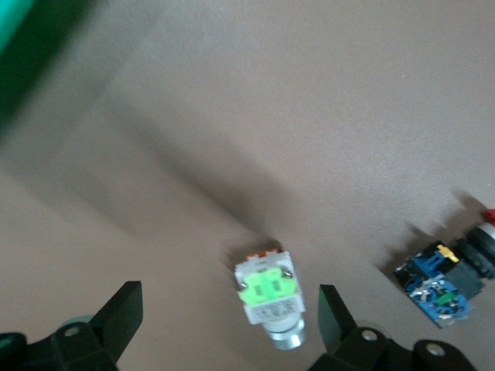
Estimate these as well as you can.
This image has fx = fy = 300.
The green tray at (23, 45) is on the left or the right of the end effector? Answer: Left
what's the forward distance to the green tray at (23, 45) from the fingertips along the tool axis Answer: 1.2 inches
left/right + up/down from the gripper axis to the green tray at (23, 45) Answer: Left by 5.1 inches and up by 5.8 inches
